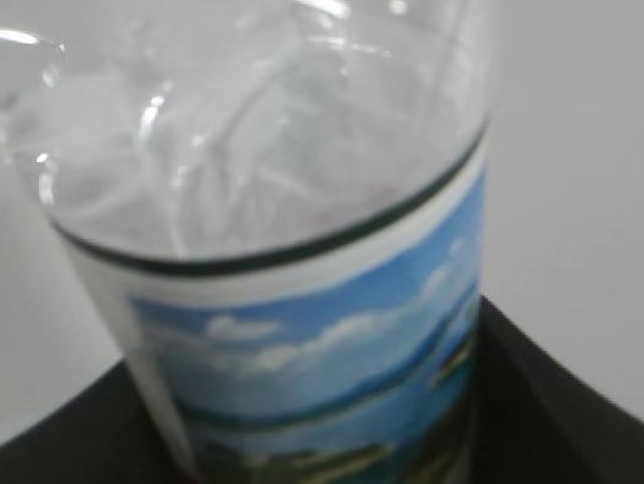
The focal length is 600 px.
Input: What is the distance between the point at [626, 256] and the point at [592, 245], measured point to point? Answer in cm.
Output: 1.5 centimeters
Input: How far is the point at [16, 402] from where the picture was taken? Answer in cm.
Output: 23.3 centimeters
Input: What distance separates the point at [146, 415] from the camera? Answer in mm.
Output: 81 millimeters
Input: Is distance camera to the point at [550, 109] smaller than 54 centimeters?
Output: Yes
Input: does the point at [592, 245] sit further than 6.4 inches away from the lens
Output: Yes
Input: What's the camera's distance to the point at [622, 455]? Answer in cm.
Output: 6.8 centimeters
